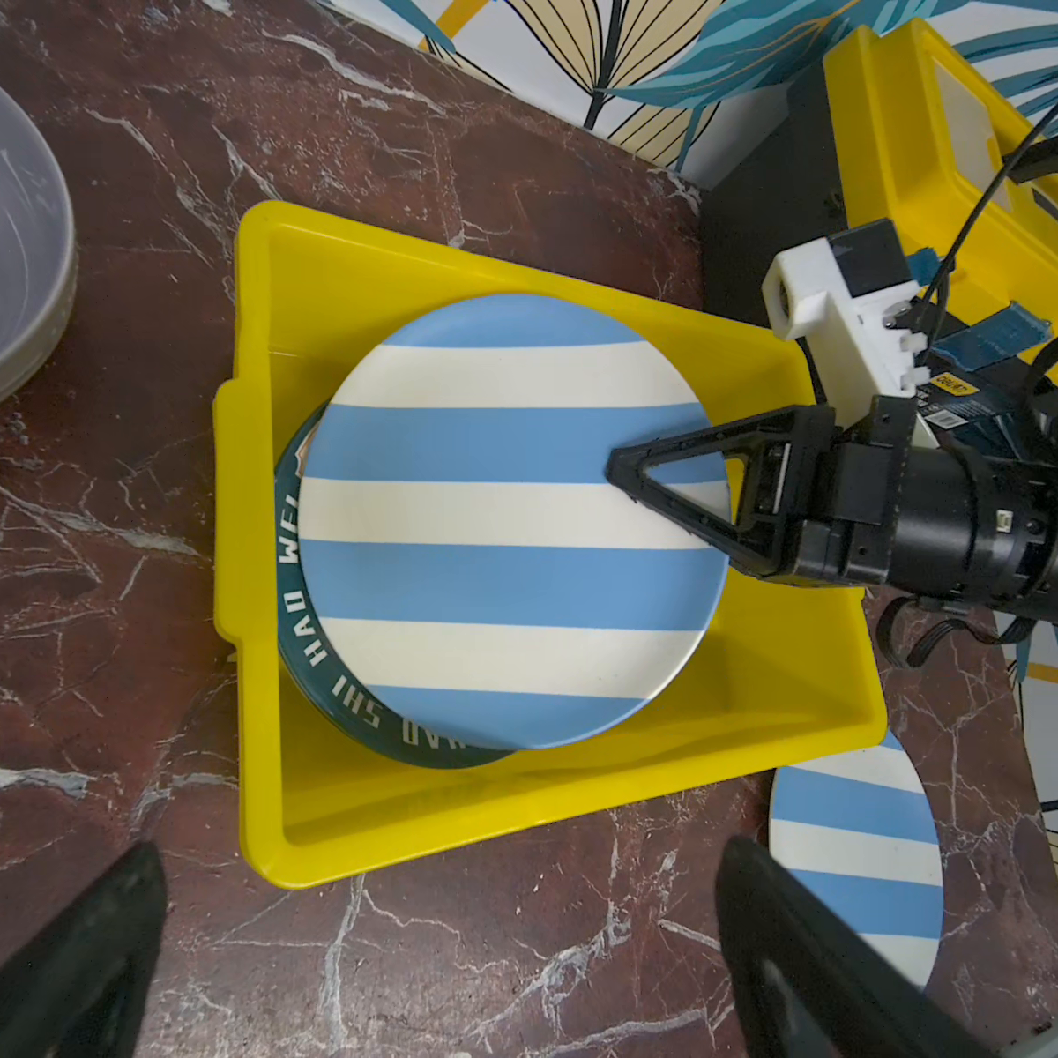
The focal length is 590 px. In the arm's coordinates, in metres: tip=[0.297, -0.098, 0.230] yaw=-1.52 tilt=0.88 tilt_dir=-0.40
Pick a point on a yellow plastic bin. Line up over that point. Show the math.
Yellow plastic bin: at (773, 699)
Spot straight below the gripper: (267, 795)
Error right in the picture ≈ 0.343 m
Error up in the picture ≈ 0.033 m
Picture right, in the arm's axes = (cos(yaw), sin(yaw)) = (cos(-1.52), sin(-1.52)) = (0.051, -0.999)
Picture up, in the arm's axes = (-sin(yaw), cos(yaw)) = (0.999, 0.051)
Move = error right × picture right + error up × picture up = 0.343 × (0.051, -0.999) + 0.033 × (0.999, 0.051) = (0.050, -0.341) m
New position = tip + move = (0.297, -0.098) + (0.050, -0.341) = (0.347, -0.439) m
Length of the move = √(0.050² + (-0.341)²) = 0.345 m
Lined up before the move (within 0.02 m)? 0.345 ≥ 0.02, so no
